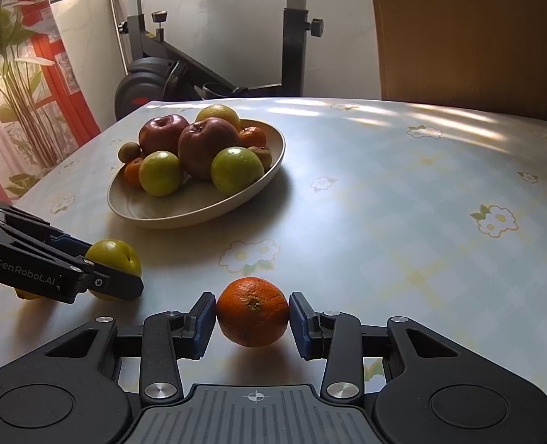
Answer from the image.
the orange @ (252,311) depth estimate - 13.3 cm
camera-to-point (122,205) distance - 29.7 cm
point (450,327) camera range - 15.6 cm
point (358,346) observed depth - 7.6 cm
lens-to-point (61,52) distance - 68.0 cm
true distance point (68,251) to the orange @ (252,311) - 16.3 cm
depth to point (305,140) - 36.0 cm
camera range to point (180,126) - 32.9 cm
